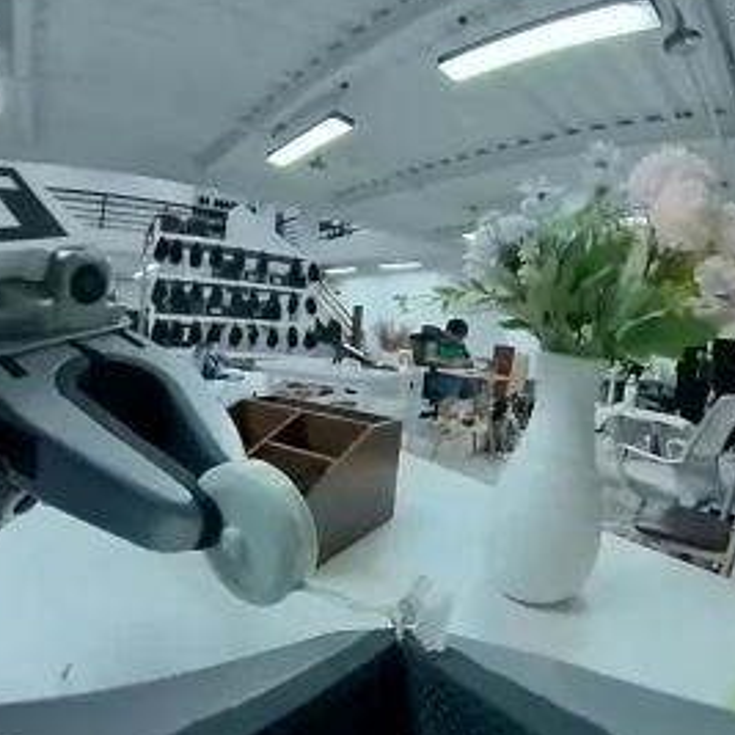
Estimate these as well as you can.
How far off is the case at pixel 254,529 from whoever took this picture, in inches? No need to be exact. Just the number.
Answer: 5
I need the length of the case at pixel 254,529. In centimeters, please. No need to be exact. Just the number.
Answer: 5
